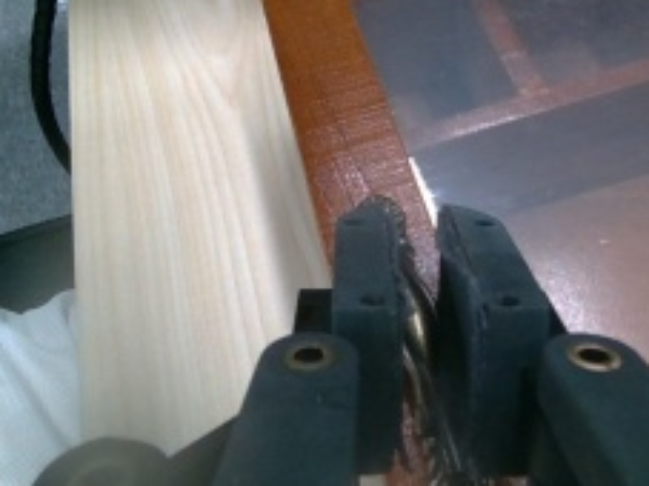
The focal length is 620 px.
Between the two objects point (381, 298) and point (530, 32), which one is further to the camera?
point (530, 32)

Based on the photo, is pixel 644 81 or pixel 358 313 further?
pixel 644 81

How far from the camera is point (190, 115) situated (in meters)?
0.258

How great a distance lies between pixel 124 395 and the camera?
205 millimetres

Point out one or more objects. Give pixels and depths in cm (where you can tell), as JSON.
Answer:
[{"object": "wooden display box", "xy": [318, 61], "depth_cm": 17.7}, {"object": "small round wire brush", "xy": [421, 350]}]

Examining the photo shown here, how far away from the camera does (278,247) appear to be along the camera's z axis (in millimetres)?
219

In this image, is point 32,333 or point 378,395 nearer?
point 378,395

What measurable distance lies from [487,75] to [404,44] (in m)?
0.027

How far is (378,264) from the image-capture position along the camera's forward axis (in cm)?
8.9

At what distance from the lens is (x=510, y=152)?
17.5 cm

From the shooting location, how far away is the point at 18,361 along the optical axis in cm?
30.2

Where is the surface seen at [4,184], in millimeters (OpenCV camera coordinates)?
(-571, -106, 1140)

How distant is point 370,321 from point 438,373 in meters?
0.022

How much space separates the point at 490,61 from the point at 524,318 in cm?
13.0

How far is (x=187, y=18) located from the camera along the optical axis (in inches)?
11.37

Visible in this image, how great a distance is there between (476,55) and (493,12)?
1.9 centimetres

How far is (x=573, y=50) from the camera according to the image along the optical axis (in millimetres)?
186

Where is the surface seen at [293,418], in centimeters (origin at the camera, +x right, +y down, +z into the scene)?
(-0.3, 1.7, 6.3)
